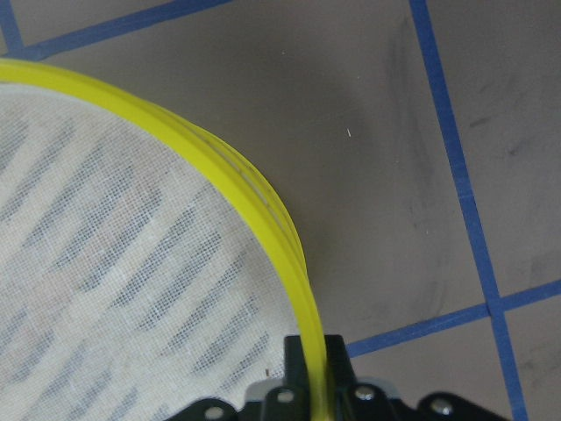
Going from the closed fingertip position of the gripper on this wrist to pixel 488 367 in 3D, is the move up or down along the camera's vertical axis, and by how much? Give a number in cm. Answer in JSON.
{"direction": "down", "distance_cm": 4.7}

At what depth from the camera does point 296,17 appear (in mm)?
245

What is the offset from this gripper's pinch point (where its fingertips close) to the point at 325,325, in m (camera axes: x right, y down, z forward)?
(0.015, 0.017, 0.106)

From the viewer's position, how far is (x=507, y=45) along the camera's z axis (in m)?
0.25

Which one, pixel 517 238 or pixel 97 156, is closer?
pixel 97 156

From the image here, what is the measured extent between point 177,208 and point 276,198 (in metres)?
0.10

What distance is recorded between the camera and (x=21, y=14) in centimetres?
24.0

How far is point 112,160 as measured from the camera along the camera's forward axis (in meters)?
0.15

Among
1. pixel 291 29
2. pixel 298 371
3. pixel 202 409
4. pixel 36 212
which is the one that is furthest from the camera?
pixel 291 29

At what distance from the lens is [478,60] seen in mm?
250

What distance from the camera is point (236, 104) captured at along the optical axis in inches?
9.82

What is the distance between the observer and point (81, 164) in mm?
149

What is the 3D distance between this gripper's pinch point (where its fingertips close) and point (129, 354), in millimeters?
74

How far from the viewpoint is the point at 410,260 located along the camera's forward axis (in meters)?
0.26

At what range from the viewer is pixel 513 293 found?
26.6 cm

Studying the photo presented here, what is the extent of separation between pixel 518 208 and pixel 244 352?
0.20 metres

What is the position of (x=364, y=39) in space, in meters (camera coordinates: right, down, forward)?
(0.048, -0.103, 0.247)

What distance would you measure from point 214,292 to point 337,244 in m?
0.12

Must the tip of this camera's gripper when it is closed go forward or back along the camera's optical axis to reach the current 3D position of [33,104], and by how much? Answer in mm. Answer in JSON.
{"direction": "back", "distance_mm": 19}

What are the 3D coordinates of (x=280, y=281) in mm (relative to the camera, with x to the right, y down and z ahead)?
(-2, 27, 152)

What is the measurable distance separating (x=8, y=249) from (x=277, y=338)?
0.11 metres

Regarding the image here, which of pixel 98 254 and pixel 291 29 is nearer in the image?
pixel 98 254

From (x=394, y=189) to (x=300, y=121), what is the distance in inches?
2.88

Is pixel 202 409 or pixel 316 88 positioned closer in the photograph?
pixel 202 409

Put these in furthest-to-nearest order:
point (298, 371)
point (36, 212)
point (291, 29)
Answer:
point (291, 29), point (36, 212), point (298, 371)

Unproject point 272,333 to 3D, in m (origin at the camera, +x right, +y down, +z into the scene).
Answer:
(-0.005, 0.048, 0.156)

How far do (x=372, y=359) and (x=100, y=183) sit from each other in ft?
0.67
